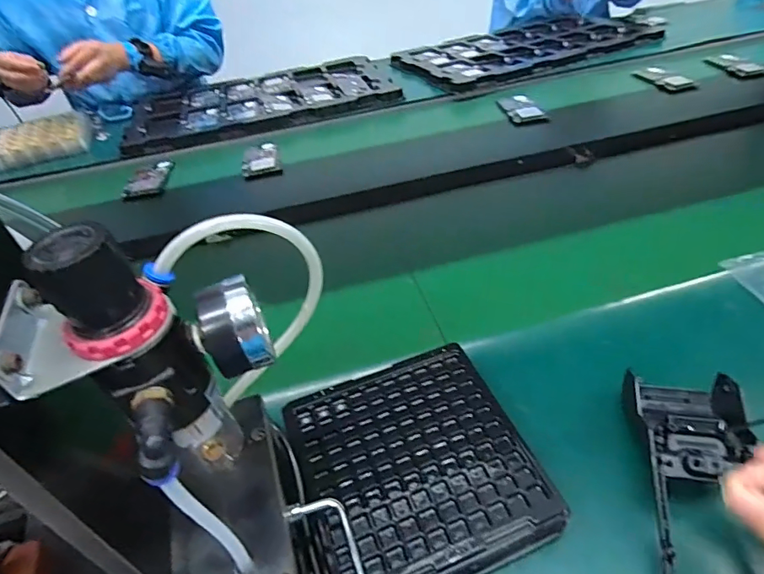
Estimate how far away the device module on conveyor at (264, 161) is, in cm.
86.6
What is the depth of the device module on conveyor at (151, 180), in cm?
85.2
